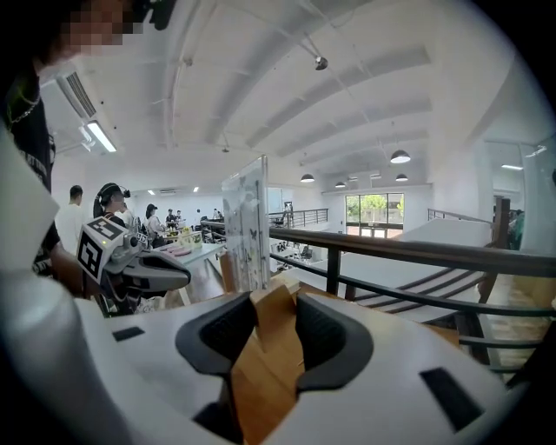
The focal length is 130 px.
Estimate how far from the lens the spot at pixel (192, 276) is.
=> 233.6 cm.
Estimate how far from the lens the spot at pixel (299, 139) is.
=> 414.3 cm.
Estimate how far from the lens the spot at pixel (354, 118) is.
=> 280.7 cm.
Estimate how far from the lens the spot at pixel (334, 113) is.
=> 275.2 cm.
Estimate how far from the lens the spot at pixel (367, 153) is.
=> 426.5 cm.
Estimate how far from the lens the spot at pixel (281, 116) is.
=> 301.6 cm.
